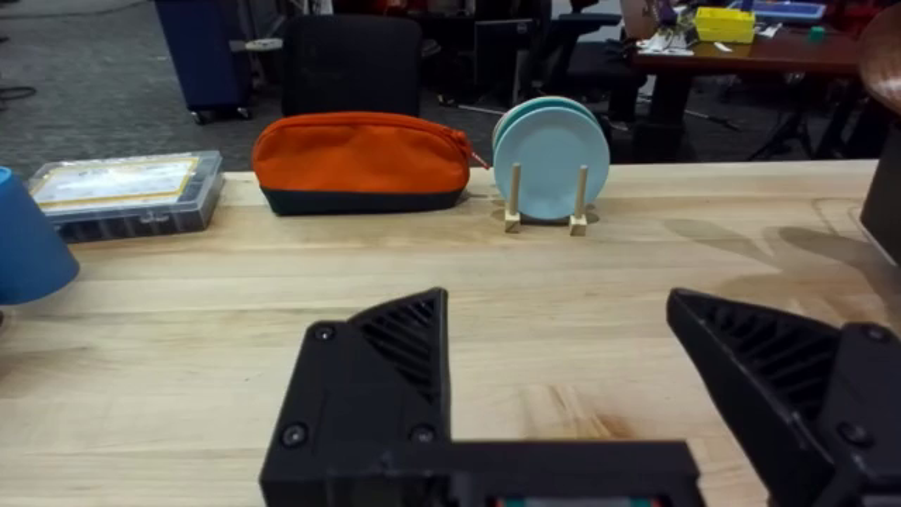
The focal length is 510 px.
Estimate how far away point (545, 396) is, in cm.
36.7
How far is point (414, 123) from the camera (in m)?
0.544
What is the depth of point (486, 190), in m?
0.617
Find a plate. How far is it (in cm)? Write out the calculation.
Position in the image: (555, 141)
Edge pixels: (496, 163), (608, 163)
Size in pixels = 608 - 496 = 112 px
Physical size ≈ 11.2 cm
Distance from the camera = focal length · physical size / size in pixels = 510 · 11.2 / 112 = 51.0 cm
